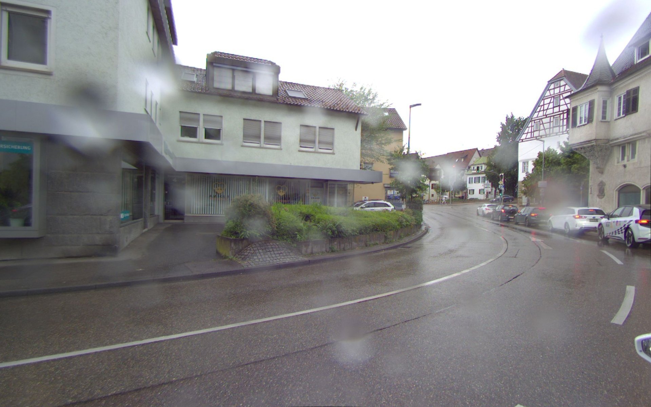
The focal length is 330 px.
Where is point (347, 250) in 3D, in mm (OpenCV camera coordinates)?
(662, 1439, 11172)

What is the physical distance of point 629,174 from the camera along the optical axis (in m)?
20.6

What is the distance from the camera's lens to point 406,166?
1948 cm

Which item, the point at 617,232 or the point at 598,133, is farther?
the point at 598,133

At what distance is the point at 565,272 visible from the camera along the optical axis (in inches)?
298

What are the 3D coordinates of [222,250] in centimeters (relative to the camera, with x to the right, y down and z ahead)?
(-294, 119, 936)

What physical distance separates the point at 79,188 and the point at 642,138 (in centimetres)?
2754

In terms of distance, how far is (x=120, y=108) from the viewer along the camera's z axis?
9.42 m

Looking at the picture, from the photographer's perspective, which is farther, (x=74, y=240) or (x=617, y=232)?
(x=617, y=232)

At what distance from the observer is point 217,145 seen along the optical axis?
59.3ft

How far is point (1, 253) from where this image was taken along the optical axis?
414 centimetres

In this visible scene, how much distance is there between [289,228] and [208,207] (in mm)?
9375

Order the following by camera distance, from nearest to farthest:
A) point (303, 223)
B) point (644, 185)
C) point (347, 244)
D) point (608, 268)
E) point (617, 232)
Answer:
point (608, 268) → point (303, 223) → point (347, 244) → point (617, 232) → point (644, 185)

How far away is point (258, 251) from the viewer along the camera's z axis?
9.16 m

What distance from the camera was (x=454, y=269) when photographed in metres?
7.92

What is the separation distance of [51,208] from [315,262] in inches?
276

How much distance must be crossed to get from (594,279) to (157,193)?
57.3ft

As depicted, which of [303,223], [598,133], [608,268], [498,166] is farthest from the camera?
[498,166]

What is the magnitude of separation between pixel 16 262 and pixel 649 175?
27.0m

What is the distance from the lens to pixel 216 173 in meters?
18.4

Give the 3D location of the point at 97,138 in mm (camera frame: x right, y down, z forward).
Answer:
(-5902, -1645, 8533)

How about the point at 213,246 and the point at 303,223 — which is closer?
the point at 213,246

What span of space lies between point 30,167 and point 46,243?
1821 mm
